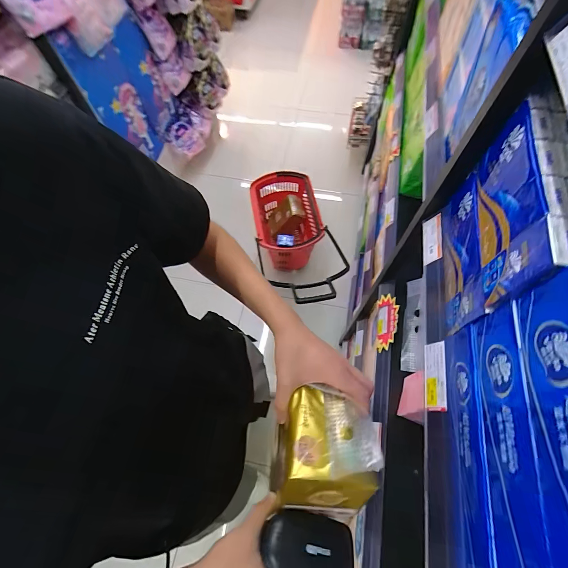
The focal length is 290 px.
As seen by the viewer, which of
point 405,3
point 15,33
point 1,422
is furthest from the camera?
point 405,3

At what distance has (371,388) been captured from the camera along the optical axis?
370mm

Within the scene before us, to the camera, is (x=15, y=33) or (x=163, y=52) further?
(x=163, y=52)

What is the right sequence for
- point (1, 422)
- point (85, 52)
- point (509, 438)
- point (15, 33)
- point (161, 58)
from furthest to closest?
point (161, 58) → point (85, 52) → point (15, 33) → point (1, 422) → point (509, 438)

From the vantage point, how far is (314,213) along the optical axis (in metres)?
1.46

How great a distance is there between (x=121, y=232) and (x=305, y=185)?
1.14m

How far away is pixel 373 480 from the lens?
0.30 metres

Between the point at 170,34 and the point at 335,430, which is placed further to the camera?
the point at 170,34

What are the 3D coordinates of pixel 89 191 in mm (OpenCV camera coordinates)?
(-294, -140, 440)

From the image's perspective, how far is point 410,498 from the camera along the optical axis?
57.6cm

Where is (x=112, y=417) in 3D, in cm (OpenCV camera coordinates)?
(-27.1, 21.0, 46.0)

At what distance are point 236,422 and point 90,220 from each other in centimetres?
41.1

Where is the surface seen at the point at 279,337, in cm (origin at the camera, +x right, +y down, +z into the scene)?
(-0.6, 7.0, 37.7)

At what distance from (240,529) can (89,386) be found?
30.8 centimetres

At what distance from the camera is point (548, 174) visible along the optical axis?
28.9 cm

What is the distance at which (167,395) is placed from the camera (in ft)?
1.61

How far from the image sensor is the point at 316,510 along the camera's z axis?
336mm

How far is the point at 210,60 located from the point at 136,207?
158.6 centimetres

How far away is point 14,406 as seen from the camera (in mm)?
408

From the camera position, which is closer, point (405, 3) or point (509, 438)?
point (509, 438)

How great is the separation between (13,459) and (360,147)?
2.05m

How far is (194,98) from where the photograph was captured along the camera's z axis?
1685 millimetres

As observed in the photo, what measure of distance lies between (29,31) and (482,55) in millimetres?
1196
